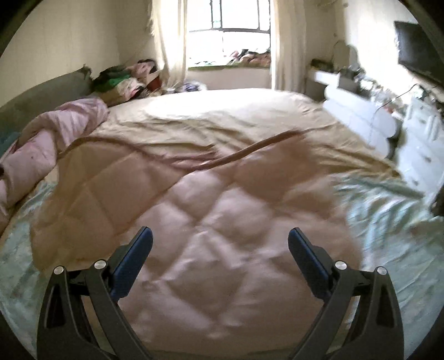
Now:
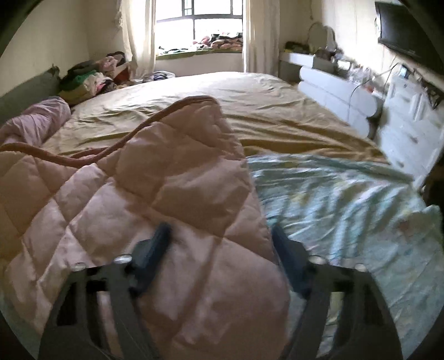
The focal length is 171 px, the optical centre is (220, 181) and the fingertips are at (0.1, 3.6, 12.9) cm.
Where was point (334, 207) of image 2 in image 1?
[366, 214]
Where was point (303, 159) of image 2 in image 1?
[343, 178]
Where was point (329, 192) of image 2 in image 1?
[362, 203]
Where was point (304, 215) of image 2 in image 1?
[347, 219]
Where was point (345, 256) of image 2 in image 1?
[374, 248]
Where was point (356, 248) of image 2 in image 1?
[381, 243]
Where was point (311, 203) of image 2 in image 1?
[351, 211]
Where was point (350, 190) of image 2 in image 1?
[376, 202]
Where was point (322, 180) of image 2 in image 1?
[357, 195]
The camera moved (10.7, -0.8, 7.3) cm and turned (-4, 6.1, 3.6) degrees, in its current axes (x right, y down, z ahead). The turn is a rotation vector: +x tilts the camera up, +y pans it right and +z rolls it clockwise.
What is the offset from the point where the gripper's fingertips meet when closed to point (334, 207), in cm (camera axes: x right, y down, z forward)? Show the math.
In image 1: (366, 214)
Lens distortion: too large to triangulate
Estimated depth: about 21.9 cm
Right of the camera: about 17.6 cm
Down from the camera: about 3.9 cm
From the fingertips = (right, down, depth) - fingertips = (17.6, 3.9, 21.9) - (0.1, 3.6, 12.9) = (17.5, 0.3, 9.0) cm
Is that point where the fingertips would close? no
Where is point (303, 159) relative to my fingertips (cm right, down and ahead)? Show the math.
In image 1: (343, 178)
Lens distortion: too large to triangulate
Estimated depth: about 29.8 cm
Right of the camera: about 16.0 cm
Down from the camera: about -4.3 cm
From the fingertips = (right, down, depth) - fingertips = (16.0, -4.3, 29.8) - (0.1, 3.6, 12.9) = (15.9, -7.9, 16.9) cm
Is that point where the fingertips would close? no
